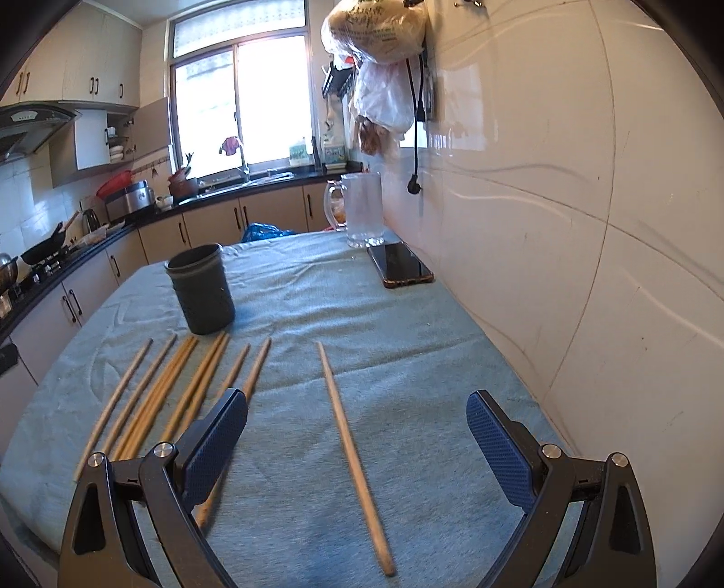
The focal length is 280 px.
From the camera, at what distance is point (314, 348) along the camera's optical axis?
1.000 feet

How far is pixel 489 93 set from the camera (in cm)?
32.3

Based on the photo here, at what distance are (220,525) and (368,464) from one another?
0.12 m

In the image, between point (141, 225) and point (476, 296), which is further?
point (141, 225)

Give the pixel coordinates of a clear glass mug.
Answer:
(362, 211)

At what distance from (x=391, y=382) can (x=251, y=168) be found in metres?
2.11

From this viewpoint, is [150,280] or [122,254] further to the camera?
[122,254]

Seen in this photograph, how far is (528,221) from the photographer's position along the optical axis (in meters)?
0.35

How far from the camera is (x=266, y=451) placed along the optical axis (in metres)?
0.19

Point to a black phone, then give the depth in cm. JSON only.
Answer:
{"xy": [400, 264], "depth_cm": 45.9}

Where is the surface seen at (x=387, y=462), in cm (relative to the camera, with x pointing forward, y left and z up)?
(18.4, -2.3, -11.1)

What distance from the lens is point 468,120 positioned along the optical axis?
410 millimetres

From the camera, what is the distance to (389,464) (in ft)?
0.60

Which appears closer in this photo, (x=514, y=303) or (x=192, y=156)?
(x=514, y=303)

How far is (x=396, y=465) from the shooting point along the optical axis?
18.0 centimetres

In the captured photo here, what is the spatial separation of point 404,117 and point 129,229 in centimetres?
160.9

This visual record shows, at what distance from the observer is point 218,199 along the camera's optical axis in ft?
4.41

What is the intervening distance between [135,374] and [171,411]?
107 millimetres

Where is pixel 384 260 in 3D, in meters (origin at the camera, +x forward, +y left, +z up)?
(0.479, -0.048, 0.091)
